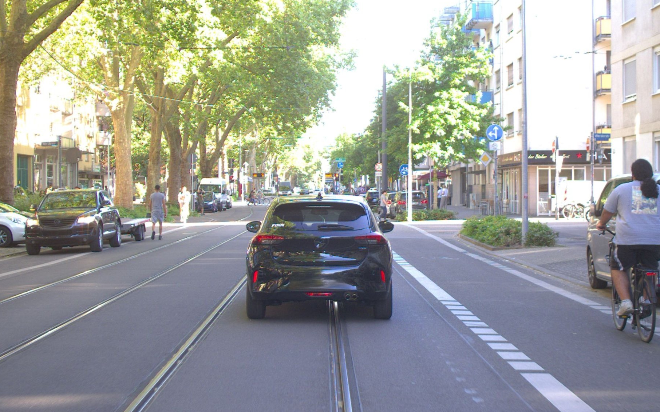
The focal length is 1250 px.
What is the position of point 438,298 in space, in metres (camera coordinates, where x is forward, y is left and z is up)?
(17.88, -1.56, -1.32)

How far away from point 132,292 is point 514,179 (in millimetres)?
56037

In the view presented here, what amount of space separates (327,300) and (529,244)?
2146 centimetres

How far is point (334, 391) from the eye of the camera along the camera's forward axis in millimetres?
9563

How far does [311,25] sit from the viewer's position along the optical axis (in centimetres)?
6987

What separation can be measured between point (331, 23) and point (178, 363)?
60.4 m

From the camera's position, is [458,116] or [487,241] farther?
[458,116]

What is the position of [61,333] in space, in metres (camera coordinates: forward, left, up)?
(13.47, 2.90, -1.37)

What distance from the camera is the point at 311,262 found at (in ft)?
44.1

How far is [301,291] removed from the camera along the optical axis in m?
13.3

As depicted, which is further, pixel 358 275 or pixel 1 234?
pixel 1 234

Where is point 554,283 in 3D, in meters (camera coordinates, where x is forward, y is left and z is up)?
(21.85, -3.94, -1.35)

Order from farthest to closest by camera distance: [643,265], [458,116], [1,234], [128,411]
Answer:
[458,116], [1,234], [643,265], [128,411]

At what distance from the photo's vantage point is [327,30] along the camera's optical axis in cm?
7004

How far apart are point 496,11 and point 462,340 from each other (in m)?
66.5

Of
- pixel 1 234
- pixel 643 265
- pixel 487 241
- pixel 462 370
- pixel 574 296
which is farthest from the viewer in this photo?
pixel 487 241

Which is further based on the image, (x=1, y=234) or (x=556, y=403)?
(x=1, y=234)

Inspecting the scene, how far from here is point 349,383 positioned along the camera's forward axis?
10033 millimetres

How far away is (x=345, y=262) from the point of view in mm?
13643

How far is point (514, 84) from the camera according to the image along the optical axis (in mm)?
73033

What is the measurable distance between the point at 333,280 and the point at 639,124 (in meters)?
32.3

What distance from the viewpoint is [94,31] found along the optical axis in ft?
189

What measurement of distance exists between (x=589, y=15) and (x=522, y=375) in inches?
2196
